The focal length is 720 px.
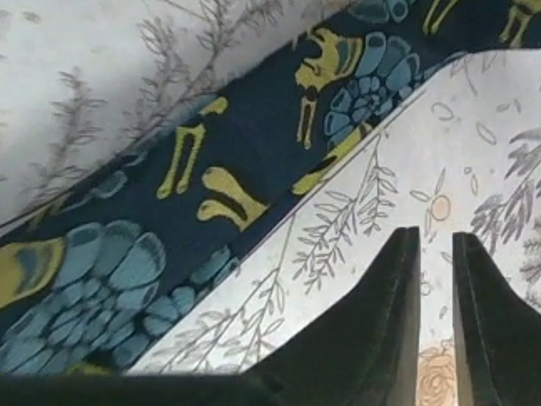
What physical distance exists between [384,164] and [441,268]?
4.6cm

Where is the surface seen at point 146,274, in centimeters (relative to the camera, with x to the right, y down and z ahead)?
(-2.7, 1.6, 18.0)

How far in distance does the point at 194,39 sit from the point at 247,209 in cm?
4.6

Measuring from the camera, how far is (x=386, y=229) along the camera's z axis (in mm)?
234

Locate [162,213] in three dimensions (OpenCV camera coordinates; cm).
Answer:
(-2.4, 0.2, 17.9)

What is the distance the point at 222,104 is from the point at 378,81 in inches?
2.06

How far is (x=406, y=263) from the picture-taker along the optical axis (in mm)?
123

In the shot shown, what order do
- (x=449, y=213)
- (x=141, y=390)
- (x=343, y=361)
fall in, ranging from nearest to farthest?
1. (x=141, y=390)
2. (x=343, y=361)
3. (x=449, y=213)

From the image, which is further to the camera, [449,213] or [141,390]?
[449,213]

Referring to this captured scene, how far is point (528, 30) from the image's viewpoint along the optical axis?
199mm

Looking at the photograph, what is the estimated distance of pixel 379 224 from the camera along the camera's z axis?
23.2cm

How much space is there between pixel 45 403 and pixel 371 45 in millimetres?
181

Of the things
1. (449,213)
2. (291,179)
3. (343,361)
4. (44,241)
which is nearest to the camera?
(343,361)

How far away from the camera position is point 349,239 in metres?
0.23

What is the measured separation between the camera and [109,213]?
0.17m

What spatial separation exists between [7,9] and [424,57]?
0.11 metres

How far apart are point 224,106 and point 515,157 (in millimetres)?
133

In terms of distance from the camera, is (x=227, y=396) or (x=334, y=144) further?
(x=334, y=144)

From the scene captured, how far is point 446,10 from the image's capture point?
0.677 feet

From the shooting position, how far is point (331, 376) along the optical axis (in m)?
0.08

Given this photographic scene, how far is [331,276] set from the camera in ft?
0.73

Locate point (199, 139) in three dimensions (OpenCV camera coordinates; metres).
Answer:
(-0.016, -0.016, 0.181)

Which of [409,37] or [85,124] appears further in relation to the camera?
[409,37]
